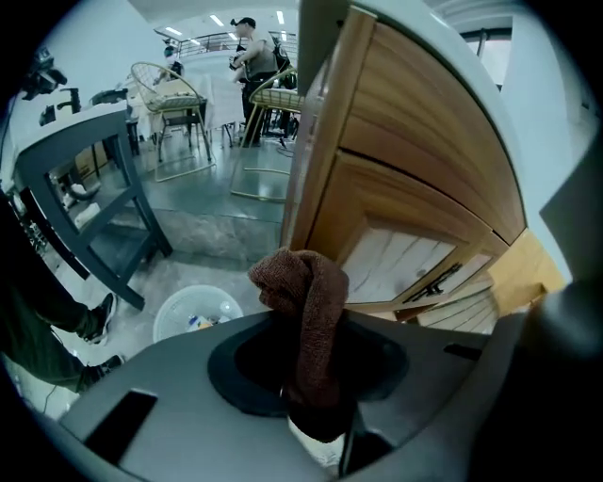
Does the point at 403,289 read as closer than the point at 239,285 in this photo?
Yes

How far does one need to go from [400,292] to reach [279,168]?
107.1cm

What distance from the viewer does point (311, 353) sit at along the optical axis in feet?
0.239

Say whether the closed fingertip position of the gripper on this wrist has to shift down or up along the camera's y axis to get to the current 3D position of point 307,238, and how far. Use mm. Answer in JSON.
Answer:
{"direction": "up", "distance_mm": 54}

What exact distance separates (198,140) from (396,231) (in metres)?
2.172

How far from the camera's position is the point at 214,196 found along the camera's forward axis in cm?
64.4

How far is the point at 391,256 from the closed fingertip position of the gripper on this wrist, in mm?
104

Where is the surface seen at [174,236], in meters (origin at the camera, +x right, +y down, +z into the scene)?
(-0.691, -0.016, 0.609)

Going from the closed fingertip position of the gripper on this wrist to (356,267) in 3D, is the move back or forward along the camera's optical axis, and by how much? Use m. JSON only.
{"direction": "forward", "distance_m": 0.048}

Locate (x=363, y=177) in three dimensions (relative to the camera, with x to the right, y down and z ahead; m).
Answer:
(0.036, -0.038, 0.079)

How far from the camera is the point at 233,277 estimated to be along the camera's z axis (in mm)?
670

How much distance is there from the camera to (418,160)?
69 millimetres

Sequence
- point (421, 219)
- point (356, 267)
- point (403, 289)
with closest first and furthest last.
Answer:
point (421, 219), point (356, 267), point (403, 289)

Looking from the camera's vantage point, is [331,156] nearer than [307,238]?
Yes

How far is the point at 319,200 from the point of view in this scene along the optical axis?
0.103 metres

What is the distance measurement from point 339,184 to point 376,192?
0.027 metres

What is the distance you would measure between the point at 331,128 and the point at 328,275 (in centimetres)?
8.3

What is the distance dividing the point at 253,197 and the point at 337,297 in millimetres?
712

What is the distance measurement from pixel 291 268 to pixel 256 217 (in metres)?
0.553

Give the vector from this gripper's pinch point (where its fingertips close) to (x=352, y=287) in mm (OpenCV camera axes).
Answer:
(63, 16, 85)

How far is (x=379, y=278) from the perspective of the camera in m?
0.181

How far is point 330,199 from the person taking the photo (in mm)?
89

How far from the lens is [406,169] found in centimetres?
7.4

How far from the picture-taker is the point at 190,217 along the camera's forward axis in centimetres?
54.4

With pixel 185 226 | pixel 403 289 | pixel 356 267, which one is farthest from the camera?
pixel 185 226

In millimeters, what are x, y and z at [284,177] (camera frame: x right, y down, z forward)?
(-135, -420, 908)

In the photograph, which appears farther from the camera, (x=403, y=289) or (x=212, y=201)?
(x=212, y=201)
